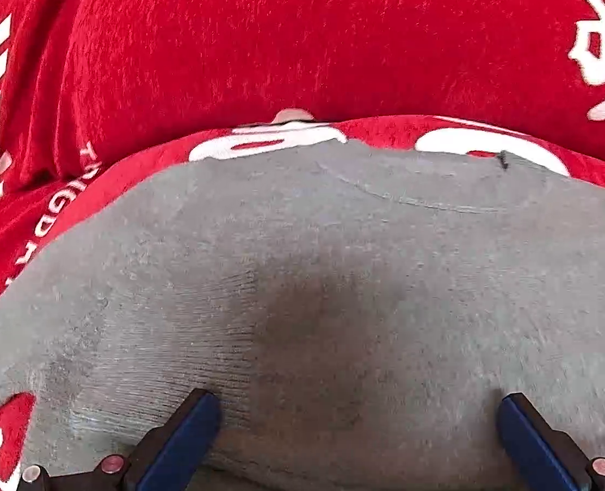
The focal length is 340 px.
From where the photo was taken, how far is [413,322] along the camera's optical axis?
5.02 inches

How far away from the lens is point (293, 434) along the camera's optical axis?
0.331 feet

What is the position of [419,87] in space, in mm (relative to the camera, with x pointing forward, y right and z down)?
(258, 95, -141)

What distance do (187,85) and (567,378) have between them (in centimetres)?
34.2

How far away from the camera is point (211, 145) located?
0.970ft

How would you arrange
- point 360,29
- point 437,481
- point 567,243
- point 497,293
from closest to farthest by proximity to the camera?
point 437,481, point 497,293, point 567,243, point 360,29

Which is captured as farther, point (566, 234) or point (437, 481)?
point (566, 234)

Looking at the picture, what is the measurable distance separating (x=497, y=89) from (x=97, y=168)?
0.437 meters

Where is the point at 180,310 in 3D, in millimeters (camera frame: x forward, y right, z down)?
(143, -56, 27)

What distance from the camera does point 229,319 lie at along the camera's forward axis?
0.450ft

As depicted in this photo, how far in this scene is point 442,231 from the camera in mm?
166

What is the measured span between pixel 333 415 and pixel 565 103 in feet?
1.102

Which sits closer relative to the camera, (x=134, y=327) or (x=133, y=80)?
(x=134, y=327)

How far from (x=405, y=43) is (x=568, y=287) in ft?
0.714

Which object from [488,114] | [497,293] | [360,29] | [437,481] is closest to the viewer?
[437,481]

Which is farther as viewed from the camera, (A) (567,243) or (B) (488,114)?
(B) (488,114)

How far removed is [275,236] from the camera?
6.79 inches

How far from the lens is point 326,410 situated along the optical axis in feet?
0.347

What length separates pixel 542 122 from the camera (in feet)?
0.833

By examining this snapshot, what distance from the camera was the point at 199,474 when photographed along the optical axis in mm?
93

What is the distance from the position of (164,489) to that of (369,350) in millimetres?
88

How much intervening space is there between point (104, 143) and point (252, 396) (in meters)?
0.345

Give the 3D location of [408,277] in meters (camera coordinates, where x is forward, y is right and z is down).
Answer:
(0.145, 0.047, 0.014)
